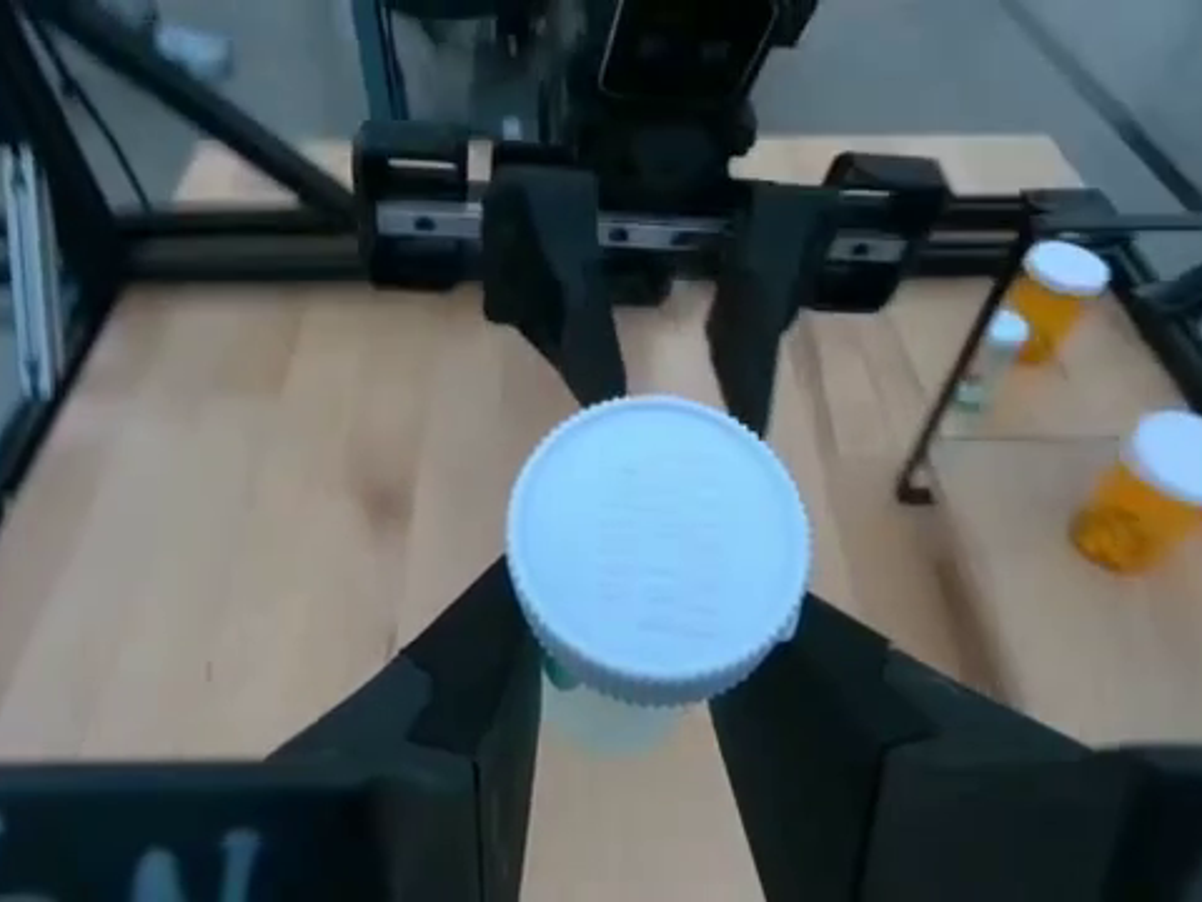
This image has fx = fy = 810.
width across the white cap located at (654, 504)	2.7 cm
